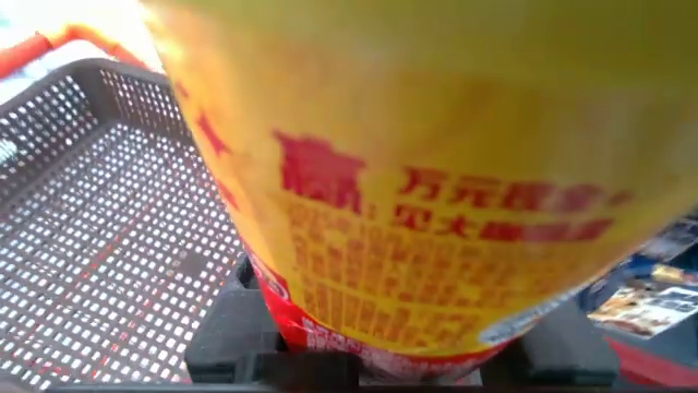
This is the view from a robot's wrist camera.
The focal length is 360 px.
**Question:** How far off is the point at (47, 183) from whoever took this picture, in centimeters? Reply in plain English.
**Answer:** Its depth is about 40 cm.

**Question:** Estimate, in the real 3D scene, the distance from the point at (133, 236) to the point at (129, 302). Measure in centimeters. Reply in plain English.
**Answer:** My estimate is 7 cm.

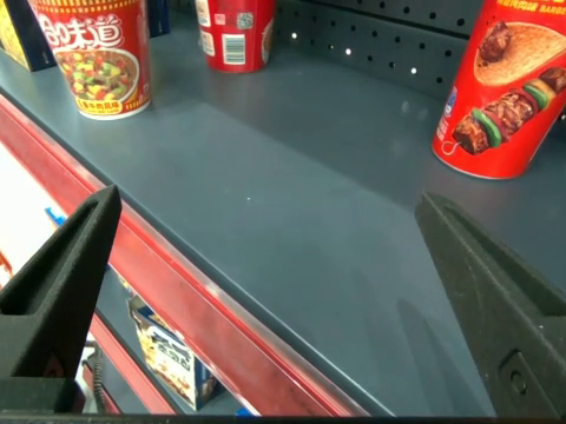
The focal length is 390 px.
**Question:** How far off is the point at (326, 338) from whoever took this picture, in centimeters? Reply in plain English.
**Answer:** Its depth is about 16 cm.

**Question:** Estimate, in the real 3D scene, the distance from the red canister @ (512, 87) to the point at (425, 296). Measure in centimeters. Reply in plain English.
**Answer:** My estimate is 13 cm.

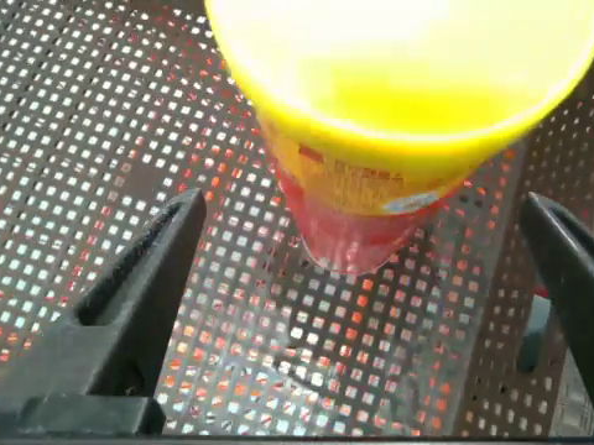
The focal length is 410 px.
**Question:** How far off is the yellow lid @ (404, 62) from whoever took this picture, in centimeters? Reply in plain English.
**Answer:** Its depth is about 6 cm.

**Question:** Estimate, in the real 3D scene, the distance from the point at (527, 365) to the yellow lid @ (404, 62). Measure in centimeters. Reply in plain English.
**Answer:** My estimate is 19 cm.

